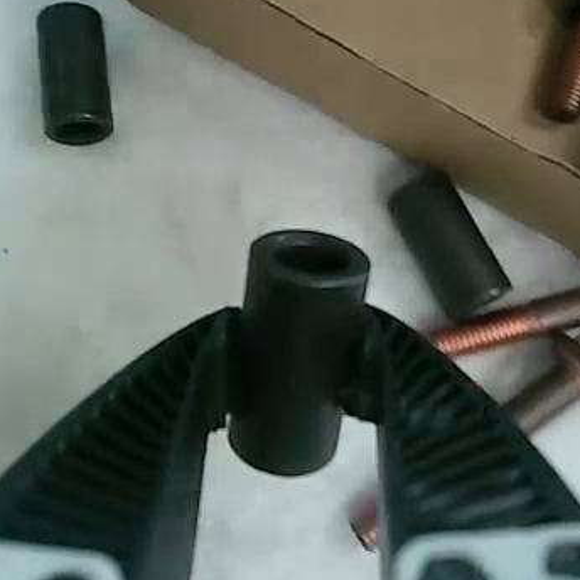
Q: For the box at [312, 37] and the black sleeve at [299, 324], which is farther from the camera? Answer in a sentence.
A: The box sits farther back.
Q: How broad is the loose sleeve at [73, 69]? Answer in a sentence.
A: That'd be about 0.7 inches.
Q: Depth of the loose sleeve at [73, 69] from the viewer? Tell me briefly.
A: 8.1 inches, roughly.
